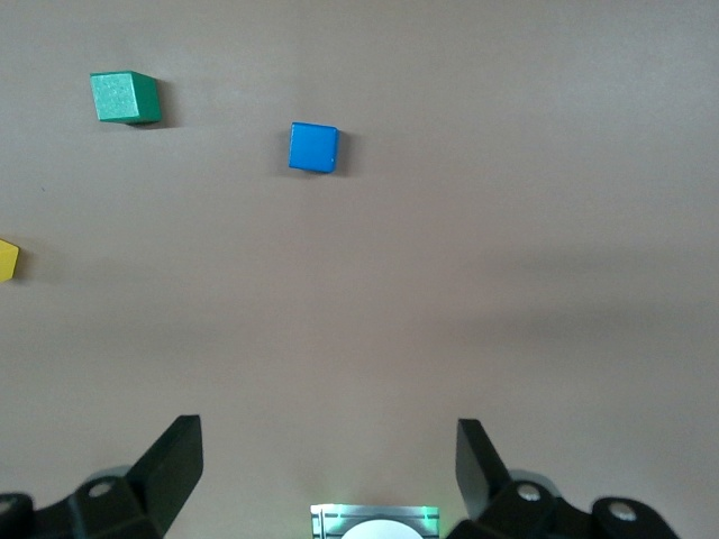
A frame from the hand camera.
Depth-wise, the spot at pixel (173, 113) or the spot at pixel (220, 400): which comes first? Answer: spot at pixel (173, 113)
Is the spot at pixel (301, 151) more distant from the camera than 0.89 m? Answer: nope
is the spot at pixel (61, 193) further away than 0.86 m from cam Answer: nope
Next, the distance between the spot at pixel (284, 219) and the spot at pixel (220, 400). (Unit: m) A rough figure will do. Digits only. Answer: 0.29
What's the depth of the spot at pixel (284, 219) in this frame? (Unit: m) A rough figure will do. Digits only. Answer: 0.56
